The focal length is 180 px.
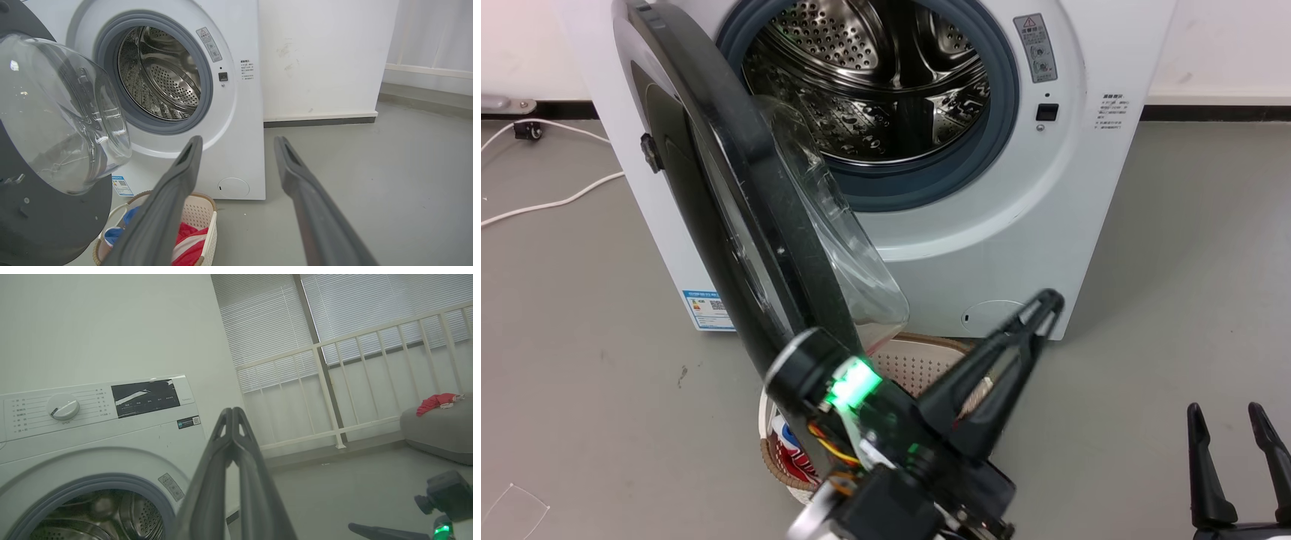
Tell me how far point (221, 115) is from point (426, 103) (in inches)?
56.46

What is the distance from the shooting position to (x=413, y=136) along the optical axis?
0.942 m

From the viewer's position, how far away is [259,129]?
0.522 m

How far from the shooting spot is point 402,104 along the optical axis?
49.63 inches

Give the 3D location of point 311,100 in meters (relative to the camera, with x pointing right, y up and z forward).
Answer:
(0.437, 0.187, 1.068)

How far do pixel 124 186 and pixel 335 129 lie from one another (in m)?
1.121

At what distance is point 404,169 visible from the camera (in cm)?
76.2

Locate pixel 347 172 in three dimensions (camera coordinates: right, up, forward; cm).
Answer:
(47.9, -17.2, 78.8)

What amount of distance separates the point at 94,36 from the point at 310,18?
883mm

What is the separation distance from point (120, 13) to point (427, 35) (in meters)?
1.739

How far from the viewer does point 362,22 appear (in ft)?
2.777

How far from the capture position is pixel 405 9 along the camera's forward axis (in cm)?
115.9

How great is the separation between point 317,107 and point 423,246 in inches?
29.78

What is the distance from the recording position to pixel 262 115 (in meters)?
0.500

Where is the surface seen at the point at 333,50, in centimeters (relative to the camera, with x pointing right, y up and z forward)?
(49.4, 42.2, 92.3)

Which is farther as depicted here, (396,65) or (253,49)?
(396,65)

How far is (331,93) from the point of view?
103.4 centimetres

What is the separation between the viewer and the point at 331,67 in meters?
0.964

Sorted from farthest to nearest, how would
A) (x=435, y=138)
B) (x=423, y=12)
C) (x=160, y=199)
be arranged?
1. (x=423, y=12)
2. (x=435, y=138)
3. (x=160, y=199)

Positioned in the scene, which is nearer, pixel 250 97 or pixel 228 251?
pixel 250 97

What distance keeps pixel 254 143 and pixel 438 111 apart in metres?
1.365

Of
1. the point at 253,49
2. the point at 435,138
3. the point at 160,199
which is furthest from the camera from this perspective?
the point at 435,138

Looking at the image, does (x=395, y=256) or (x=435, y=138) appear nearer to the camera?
(x=395, y=256)
